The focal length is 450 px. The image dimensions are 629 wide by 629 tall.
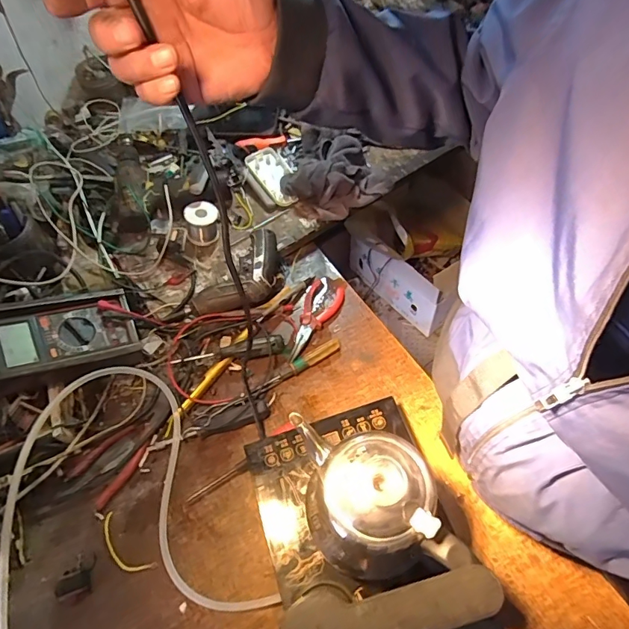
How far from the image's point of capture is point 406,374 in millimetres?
649

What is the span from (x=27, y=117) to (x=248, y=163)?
21.91 inches

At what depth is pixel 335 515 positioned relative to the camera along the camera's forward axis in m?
0.400

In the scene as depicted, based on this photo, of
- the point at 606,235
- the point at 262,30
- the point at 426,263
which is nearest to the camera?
the point at 606,235

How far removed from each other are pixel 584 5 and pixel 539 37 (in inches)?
1.31

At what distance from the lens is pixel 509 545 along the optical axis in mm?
529

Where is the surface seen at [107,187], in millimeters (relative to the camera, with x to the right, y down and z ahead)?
(-381, -233, 821)

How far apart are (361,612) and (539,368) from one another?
20.3cm

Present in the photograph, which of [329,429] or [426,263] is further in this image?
[426,263]

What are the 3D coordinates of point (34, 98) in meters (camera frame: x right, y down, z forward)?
(-0.595, -0.460, 0.947)

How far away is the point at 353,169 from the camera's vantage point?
779 millimetres

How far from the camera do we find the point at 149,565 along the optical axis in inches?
20.95

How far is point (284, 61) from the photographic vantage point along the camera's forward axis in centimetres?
33.2

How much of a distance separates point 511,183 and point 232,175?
60.2 cm

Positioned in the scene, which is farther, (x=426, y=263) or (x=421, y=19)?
(x=426, y=263)

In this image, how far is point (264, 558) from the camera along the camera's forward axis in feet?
1.756

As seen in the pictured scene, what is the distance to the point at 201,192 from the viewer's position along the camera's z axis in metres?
0.727

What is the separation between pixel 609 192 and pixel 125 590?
0.613 meters

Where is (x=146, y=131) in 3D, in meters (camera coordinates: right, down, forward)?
(-0.335, -0.365, 0.890)

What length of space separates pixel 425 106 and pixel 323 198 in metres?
0.361

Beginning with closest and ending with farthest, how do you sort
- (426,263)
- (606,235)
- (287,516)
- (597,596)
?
1. (606,235)
2. (597,596)
3. (287,516)
4. (426,263)

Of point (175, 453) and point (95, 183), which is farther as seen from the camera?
point (95, 183)

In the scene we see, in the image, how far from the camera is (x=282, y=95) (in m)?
0.352
